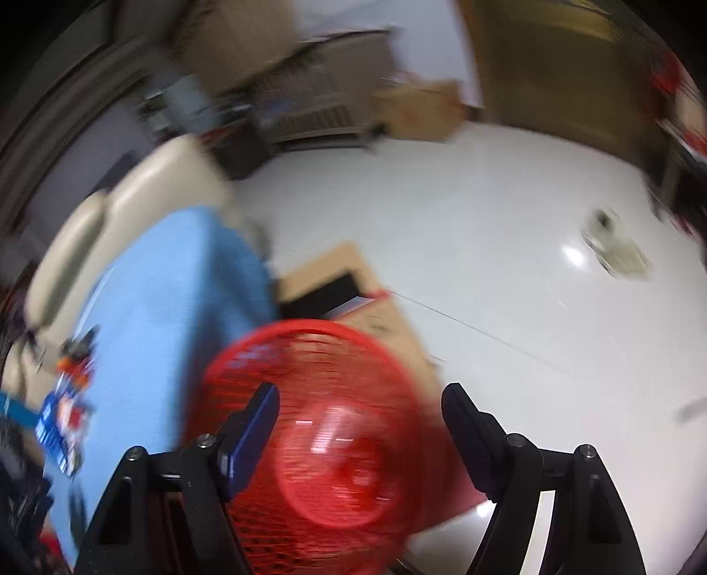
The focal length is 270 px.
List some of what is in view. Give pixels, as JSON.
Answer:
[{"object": "red mesh basket", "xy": [309, 330]}]

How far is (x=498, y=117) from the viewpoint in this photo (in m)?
1.395

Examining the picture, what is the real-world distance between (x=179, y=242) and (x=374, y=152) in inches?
64.58

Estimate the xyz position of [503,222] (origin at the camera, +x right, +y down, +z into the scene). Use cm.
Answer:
(58.3, -35.3, 93.3)

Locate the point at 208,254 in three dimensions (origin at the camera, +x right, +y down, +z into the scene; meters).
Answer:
(-0.171, -0.065, 0.275)

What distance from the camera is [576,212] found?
828mm

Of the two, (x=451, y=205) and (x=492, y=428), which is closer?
(x=492, y=428)

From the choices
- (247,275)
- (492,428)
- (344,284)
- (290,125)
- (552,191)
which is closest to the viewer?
(492,428)

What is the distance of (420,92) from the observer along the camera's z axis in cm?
123.0

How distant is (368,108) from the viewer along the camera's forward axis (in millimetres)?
1421

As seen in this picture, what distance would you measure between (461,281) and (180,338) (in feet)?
2.750

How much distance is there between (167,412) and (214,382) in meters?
0.061

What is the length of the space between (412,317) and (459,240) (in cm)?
37.2

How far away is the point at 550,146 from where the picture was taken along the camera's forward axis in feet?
3.676

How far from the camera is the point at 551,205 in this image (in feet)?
2.940

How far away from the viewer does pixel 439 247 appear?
975 mm

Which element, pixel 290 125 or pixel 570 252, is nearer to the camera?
pixel 570 252

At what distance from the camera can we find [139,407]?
18.4 cm
